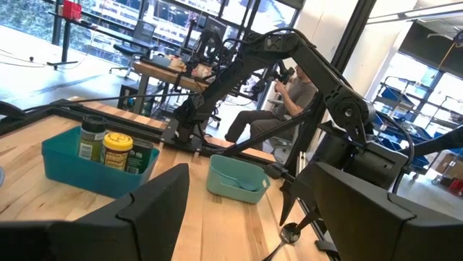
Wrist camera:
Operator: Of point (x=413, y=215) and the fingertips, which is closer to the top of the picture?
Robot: the fingertips
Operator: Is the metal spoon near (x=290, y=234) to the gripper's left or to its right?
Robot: right
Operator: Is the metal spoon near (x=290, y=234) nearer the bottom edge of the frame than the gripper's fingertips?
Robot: yes
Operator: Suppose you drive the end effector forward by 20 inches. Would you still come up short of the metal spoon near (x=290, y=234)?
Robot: no
